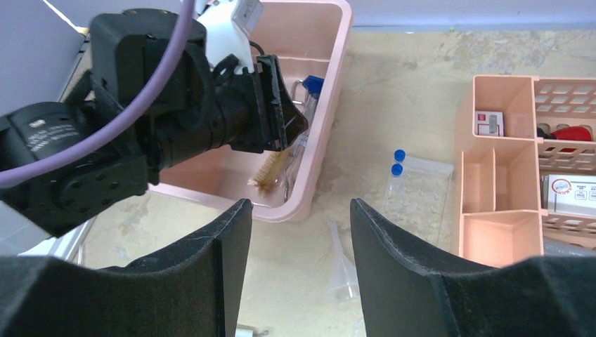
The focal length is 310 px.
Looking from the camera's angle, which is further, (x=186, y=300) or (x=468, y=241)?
(x=468, y=241)

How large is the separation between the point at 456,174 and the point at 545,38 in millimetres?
274

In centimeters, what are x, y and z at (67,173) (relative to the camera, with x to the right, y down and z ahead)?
(-14.4, 0.0, 18.4)

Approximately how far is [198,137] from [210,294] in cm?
19.3

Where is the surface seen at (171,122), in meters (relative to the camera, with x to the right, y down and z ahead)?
(-0.102, -0.039, 0.234)

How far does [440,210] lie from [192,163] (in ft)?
1.148

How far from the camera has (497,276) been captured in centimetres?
4.2

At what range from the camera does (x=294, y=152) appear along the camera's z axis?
18.61 inches

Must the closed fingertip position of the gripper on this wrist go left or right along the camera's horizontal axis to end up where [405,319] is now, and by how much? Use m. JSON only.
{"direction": "right", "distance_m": 0.025}

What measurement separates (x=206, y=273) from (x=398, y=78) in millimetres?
480

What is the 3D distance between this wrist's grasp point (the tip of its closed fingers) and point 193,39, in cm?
13.6

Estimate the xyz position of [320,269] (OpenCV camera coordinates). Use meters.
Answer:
(0.022, 0.130, 0.414)

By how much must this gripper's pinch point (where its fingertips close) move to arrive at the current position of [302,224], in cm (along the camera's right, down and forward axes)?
(0.0, 5.8, 29.0)

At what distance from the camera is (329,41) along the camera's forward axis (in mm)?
435

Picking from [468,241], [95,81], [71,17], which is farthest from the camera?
[71,17]

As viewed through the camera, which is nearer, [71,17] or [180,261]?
[180,261]

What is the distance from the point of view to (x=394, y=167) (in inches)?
14.09

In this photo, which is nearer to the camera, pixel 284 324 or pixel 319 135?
pixel 319 135

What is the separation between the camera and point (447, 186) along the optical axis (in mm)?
407

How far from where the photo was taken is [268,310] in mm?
409

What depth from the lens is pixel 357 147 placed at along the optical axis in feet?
1.516

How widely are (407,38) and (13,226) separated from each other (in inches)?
21.46

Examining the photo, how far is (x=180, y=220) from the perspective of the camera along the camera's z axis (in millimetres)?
484

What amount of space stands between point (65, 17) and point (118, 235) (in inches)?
22.09

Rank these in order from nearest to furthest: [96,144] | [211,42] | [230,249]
[230,249], [96,144], [211,42]

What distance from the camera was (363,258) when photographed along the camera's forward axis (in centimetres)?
11.6

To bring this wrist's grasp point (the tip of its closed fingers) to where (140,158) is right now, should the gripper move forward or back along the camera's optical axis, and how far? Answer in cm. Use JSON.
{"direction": "forward", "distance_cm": 5.9}
